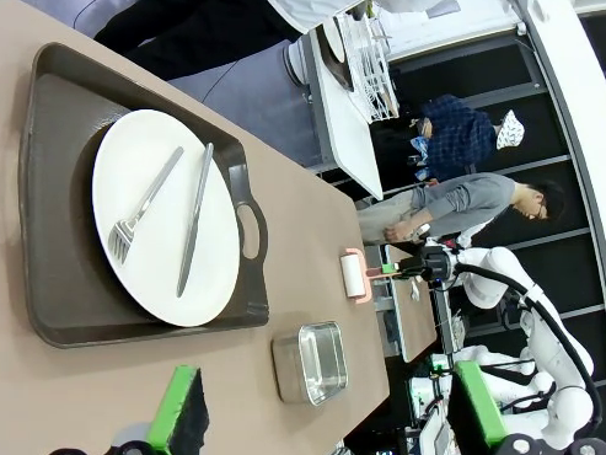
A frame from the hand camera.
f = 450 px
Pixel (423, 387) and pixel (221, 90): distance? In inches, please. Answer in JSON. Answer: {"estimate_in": 73.3}
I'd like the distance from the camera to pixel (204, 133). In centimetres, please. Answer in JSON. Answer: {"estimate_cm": 60.6}
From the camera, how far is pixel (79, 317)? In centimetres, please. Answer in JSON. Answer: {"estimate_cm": 36.3}
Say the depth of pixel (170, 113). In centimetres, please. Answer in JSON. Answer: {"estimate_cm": 53.9}
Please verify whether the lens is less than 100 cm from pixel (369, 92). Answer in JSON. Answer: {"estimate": false}
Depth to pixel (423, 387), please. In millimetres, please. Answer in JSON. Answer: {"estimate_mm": 2087}
